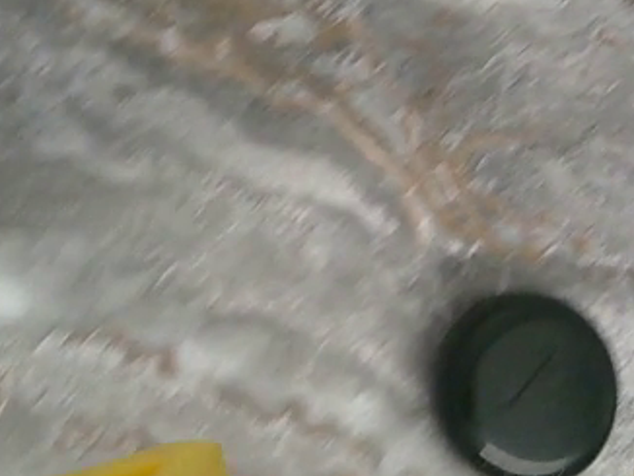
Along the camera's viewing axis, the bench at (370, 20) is 20.2 cm out.
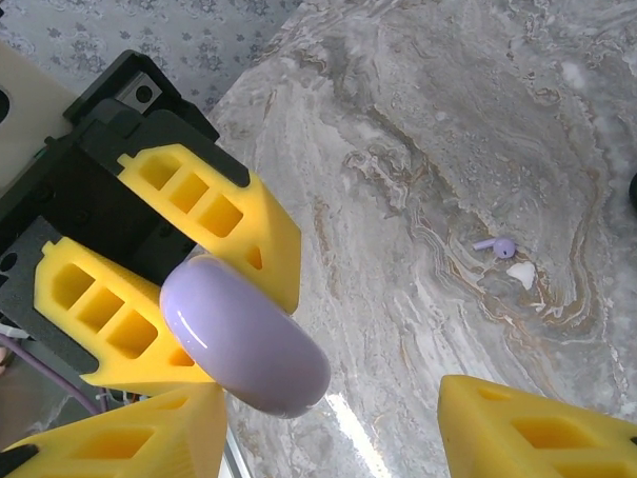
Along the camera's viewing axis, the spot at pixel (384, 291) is 36.6 cm out.
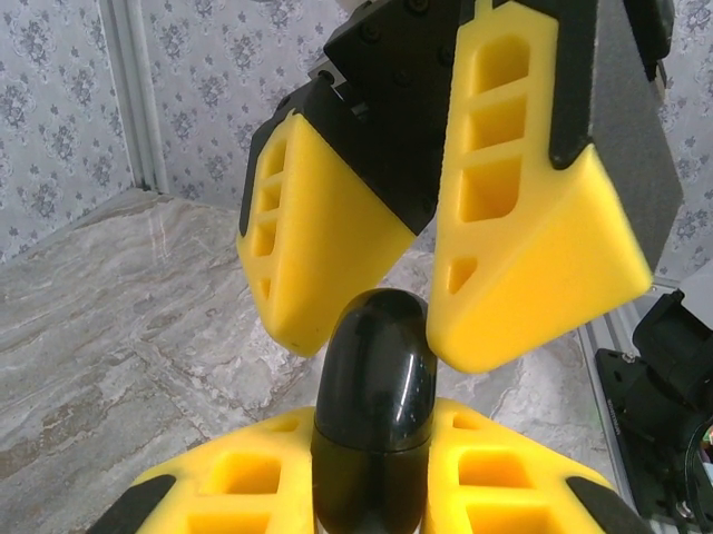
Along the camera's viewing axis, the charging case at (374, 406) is 6.7 cm out.
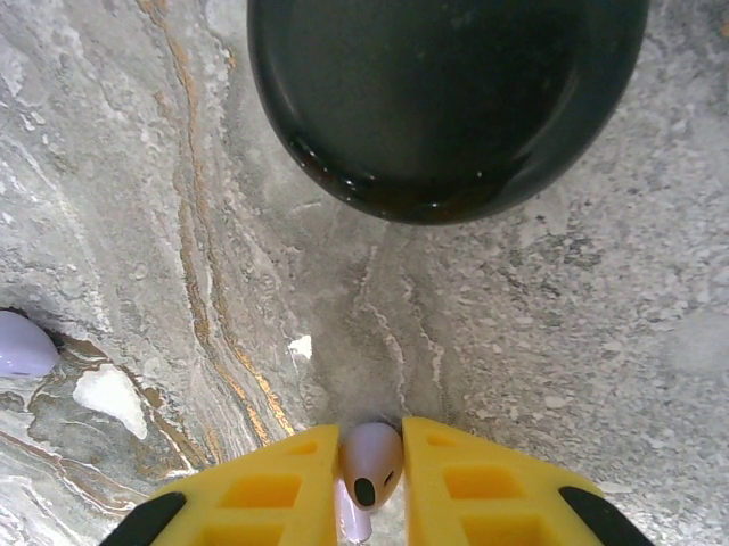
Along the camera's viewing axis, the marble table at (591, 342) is 7.9 cm out.
